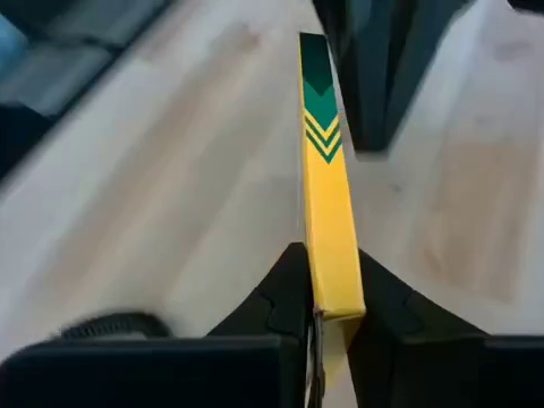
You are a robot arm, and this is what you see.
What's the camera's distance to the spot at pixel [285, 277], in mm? Around 82mm.
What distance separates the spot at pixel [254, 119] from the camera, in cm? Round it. It's roughly 22cm from the lens.
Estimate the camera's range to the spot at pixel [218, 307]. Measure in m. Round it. Estimated at 0.16m.
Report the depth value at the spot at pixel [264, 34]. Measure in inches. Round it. Looks like 11in.
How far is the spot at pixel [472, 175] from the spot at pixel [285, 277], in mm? 125mm
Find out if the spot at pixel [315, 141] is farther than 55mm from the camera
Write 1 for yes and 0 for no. 1
